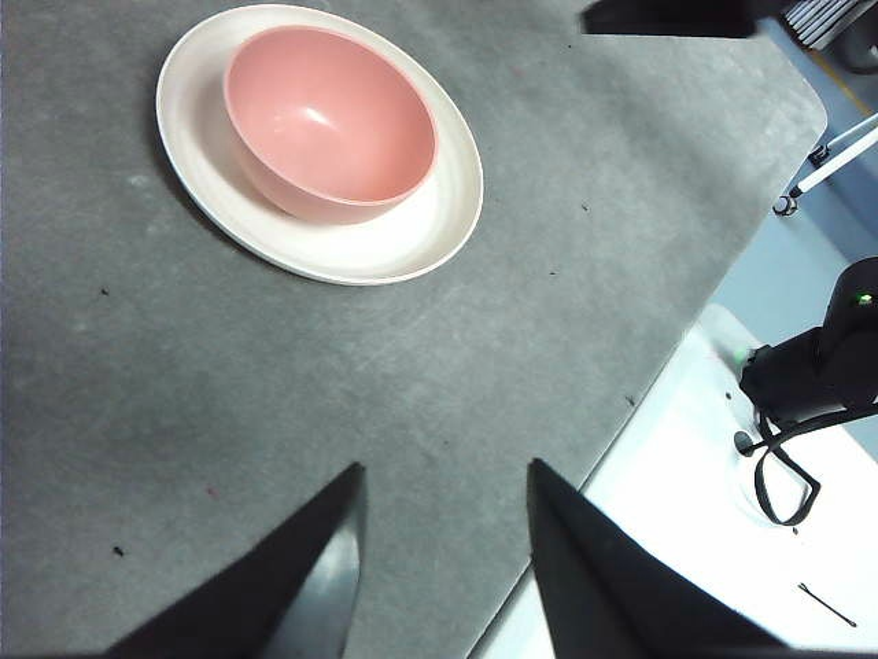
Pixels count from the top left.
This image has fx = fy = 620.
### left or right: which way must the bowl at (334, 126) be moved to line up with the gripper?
right

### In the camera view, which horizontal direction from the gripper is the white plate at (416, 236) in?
left

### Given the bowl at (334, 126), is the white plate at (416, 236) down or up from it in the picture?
down

